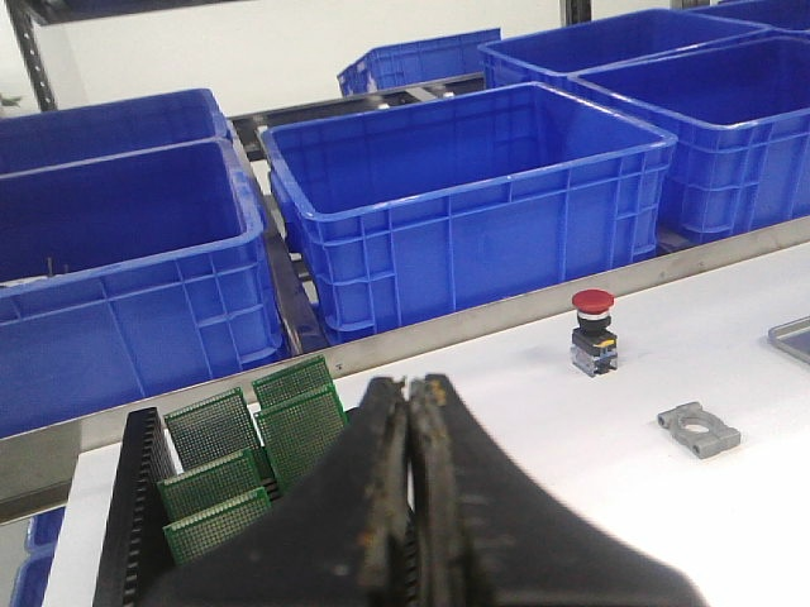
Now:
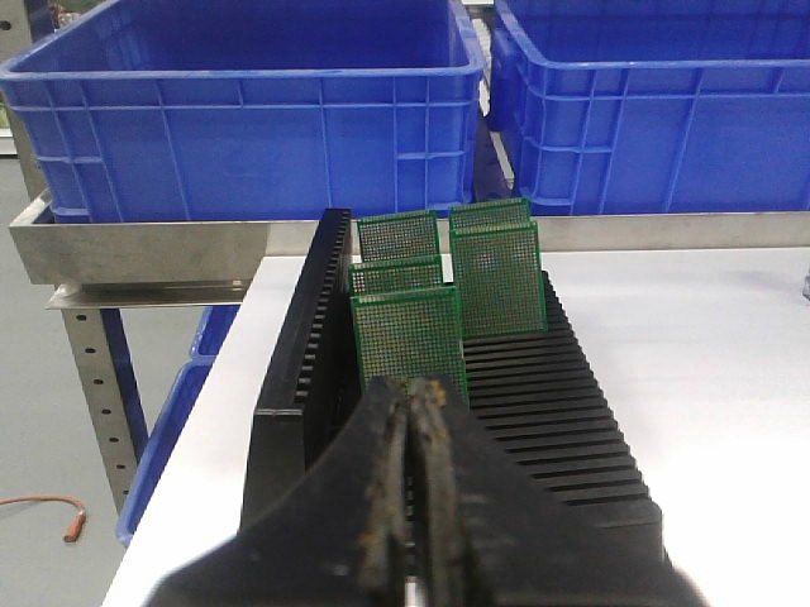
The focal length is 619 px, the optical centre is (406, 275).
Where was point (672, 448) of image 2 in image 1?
hidden
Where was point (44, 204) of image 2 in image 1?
out of view
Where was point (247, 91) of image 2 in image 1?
[23, 305]
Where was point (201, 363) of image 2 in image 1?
[41, 556]
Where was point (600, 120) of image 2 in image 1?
[377, 252]
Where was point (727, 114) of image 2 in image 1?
[478, 224]
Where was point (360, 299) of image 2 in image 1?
[173, 526]
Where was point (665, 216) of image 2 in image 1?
[454, 315]
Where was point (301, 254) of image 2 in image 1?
[118, 441]
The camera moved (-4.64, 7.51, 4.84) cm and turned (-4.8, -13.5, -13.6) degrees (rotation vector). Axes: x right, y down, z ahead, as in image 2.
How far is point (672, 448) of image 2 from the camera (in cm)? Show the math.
Match in image 1: hidden, so can't triangulate
Depth ≈ 36.6 cm
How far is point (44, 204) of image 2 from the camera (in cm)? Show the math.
Match in image 1: out of view, so can't triangulate
Depth ≈ 62.8 cm
